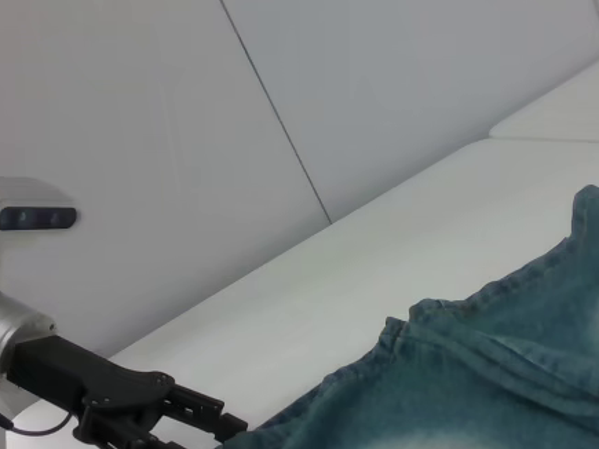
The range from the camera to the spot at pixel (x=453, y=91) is 0.957 m.
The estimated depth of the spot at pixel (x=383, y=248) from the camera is 0.778 m.
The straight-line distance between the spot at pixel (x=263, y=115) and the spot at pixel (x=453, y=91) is 0.224 m.
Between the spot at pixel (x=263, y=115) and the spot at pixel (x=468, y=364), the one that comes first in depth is the spot at pixel (x=468, y=364).
